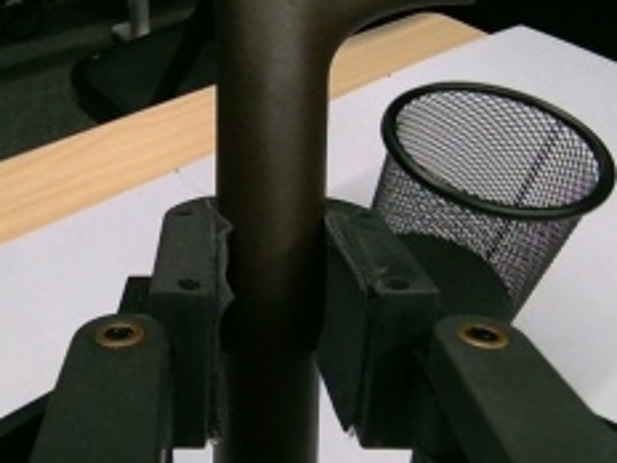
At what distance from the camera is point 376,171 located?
38.6cm

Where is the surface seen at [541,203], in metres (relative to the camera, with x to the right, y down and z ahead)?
(0.107, -0.013, 0.286)

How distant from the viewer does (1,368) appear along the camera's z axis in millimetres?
244

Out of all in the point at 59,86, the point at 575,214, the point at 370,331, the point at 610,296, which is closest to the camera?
the point at 370,331

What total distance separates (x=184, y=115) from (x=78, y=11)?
1.807m

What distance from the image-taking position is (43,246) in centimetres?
29.9

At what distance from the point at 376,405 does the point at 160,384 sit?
0.112ft

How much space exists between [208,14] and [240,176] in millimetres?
511

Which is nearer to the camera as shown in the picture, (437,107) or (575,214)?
(575,214)

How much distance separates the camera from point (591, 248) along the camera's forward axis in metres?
0.360

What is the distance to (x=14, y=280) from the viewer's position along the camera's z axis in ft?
0.917

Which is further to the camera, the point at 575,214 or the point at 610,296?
the point at 610,296

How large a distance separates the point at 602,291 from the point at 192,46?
1.439ft

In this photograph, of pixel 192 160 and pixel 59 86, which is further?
pixel 59 86

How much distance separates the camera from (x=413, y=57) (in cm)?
55.5

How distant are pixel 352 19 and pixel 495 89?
19.5 cm

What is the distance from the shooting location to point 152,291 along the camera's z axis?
75 millimetres

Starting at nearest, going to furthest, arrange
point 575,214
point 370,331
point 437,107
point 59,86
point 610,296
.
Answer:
point 370,331
point 575,214
point 437,107
point 610,296
point 59,86

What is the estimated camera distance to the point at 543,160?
0.277 metres

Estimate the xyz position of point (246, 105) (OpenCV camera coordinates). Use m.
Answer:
(-0.010, -0.020, 0.093)

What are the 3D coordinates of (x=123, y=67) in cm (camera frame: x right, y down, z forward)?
(-29.1, -25.7, 88.3)

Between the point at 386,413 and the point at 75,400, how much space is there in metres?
0.045

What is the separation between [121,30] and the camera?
180.1cm
